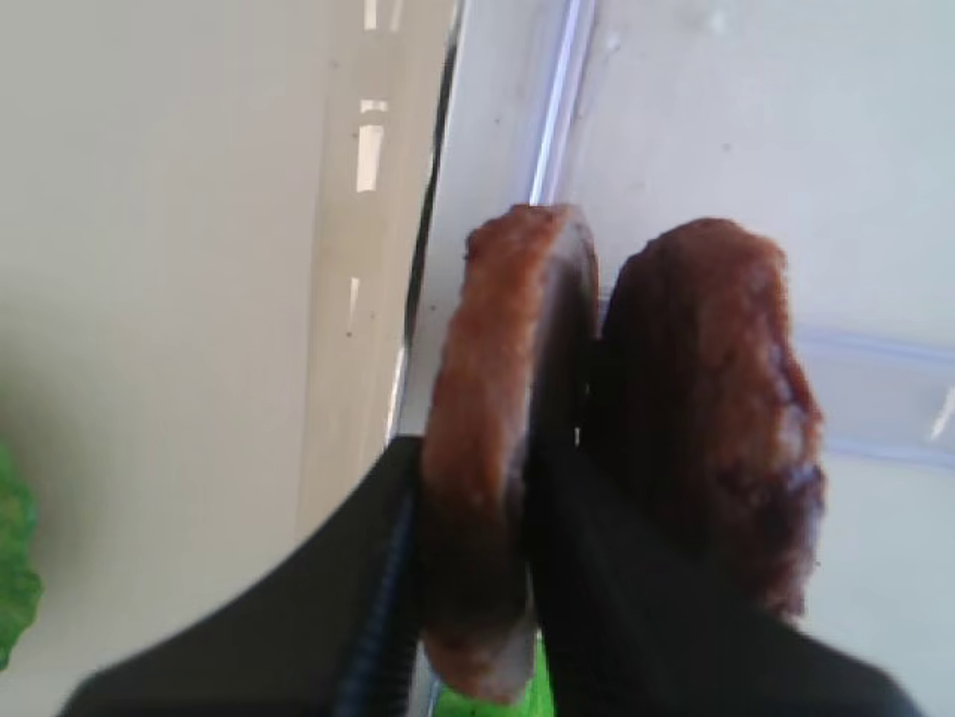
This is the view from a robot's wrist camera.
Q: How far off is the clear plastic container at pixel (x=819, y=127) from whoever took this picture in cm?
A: I'd say 17.2 centimetres.
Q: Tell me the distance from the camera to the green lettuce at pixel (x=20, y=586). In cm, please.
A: Somewhere near 17.9 centimetres.
